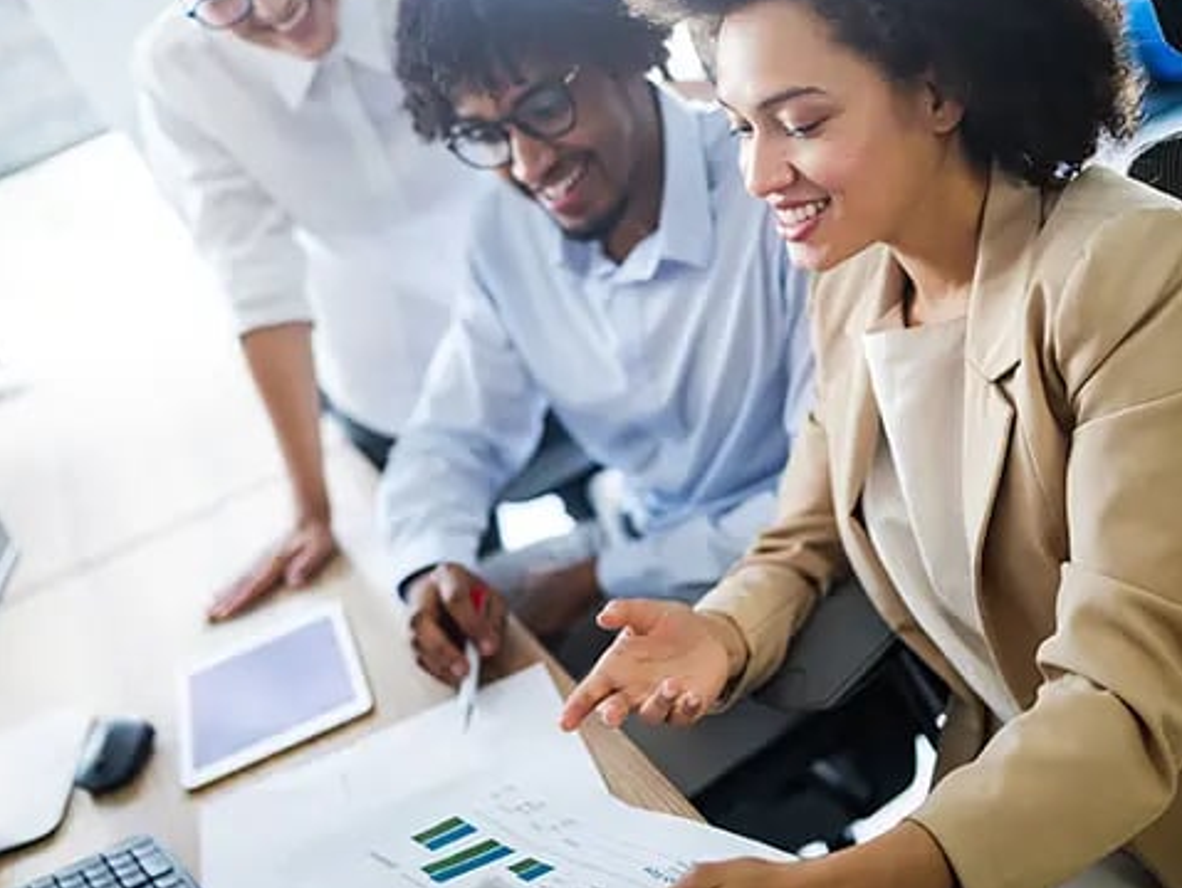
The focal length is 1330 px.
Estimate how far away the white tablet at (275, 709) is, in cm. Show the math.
Edges: (180, 735), (360, 654)
Physical span ≈ 19.0 cm
Span in pixels = √((360 - 180)² + (735 - 654)²) = 197 px
Distance = focal length × physical span / span in pixels = 1330 × 19.0 / 197 = 128.3 cm
